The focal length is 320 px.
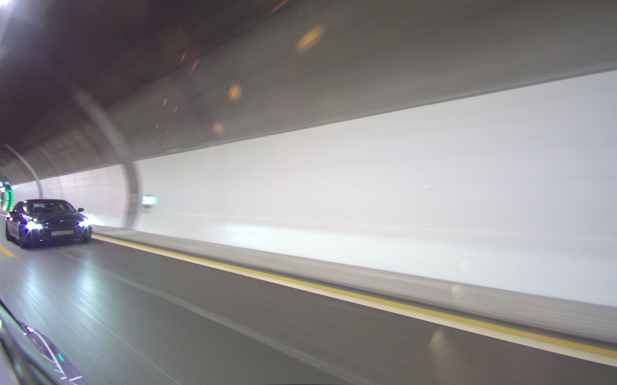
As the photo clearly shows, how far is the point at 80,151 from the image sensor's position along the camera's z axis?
58.2 feet

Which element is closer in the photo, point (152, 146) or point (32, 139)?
point (152, 146)

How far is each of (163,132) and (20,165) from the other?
26289 mm

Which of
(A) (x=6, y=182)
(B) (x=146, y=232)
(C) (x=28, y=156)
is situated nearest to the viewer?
(B) (x=146, y=232)

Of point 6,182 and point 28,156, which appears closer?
point 28,156

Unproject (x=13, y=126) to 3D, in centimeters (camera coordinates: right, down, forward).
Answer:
(-1875, -409, 2074)

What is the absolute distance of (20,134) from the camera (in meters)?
21.4

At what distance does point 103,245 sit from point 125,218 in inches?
201

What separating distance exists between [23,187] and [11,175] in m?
3.14

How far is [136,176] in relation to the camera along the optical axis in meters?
14.3

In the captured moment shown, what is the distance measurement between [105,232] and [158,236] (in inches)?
146

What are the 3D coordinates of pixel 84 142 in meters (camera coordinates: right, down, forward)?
(-11.23, -2.45, 16.38)

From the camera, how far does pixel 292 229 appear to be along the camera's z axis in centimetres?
799

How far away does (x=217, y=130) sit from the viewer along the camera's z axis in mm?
9593

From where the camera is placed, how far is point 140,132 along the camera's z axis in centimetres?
1248

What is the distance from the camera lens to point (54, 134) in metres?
18.1

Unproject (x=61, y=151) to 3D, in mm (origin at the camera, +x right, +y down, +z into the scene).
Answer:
(-14871, -2370, 19649)

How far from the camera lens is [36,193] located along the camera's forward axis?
94.9 ft

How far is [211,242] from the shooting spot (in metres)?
10.1

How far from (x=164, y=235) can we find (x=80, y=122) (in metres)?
7.63

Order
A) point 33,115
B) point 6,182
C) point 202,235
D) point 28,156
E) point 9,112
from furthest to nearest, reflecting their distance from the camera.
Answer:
point 6,182, point 28,156, point 9,112, point 33,115, point 202,235

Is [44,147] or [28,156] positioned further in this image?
[28,156]

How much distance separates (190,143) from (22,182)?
3221cm
